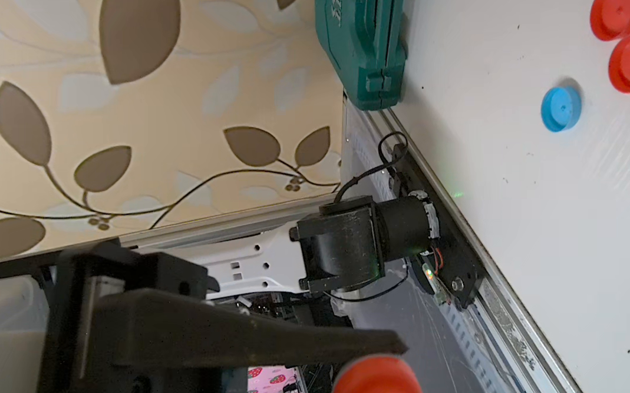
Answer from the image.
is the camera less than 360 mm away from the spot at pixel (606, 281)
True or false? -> True
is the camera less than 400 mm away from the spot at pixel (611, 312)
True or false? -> True
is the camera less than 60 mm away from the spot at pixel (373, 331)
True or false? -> False
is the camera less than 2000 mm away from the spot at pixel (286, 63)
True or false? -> True
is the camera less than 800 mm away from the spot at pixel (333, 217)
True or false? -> True
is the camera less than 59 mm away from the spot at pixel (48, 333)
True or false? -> False
